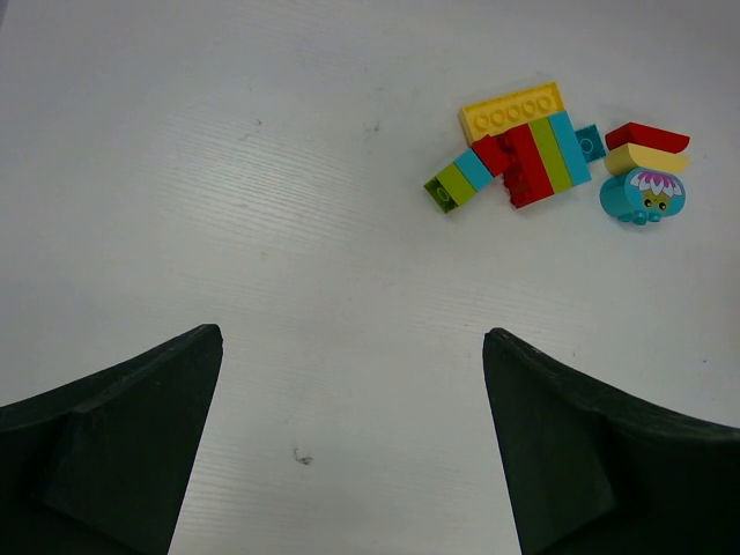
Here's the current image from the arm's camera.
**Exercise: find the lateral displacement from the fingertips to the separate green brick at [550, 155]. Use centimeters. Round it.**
Right 16 centimeters

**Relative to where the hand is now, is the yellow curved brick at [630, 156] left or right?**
Right

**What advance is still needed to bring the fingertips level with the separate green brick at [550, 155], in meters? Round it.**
0.23 meters

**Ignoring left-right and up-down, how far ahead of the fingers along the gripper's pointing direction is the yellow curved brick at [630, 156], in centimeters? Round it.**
25 centimeters

